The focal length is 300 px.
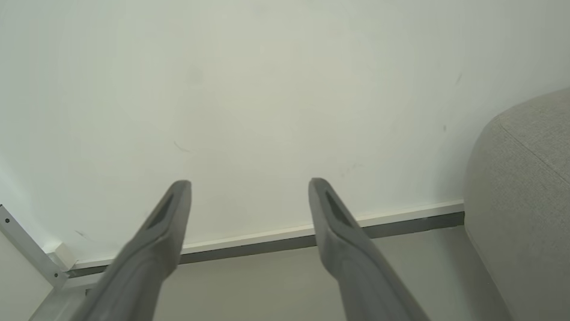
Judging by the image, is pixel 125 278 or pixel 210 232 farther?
pixel 210 232

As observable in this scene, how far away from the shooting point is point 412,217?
2.186 feet

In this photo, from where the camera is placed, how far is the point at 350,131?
1.962ft

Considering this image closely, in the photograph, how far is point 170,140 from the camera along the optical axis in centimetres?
64.3

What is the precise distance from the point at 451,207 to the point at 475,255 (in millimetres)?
105

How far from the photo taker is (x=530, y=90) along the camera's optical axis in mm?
534

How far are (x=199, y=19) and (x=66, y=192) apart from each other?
23.14 inches

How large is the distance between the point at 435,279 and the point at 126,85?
2.402ft

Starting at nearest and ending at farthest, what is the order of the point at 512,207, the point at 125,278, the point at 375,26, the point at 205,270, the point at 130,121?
the point at 125,278
the point at 512,207
the point at 375,26
the point at 130,121
the point at 205,270

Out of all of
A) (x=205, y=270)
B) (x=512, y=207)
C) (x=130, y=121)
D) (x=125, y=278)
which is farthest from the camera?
(x=205, y=270)

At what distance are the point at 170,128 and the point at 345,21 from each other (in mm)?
400

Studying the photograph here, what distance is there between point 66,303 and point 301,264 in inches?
28.77

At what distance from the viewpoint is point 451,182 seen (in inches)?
24.76

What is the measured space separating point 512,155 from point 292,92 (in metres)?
0.350

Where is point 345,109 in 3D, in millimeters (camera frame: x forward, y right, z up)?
(580, 115, 96)

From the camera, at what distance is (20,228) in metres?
0.715

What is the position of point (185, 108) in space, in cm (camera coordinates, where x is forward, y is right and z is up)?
(60.7, -20.7, 10.8)

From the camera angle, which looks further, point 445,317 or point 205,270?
point 205,270

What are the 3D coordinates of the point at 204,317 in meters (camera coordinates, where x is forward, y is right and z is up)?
(0.654, -0.187, -0.367)

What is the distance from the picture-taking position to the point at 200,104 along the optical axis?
23.59 inches

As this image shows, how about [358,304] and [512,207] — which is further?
[512,207]

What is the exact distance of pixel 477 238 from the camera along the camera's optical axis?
48.7 cm

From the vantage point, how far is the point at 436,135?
1.923ft
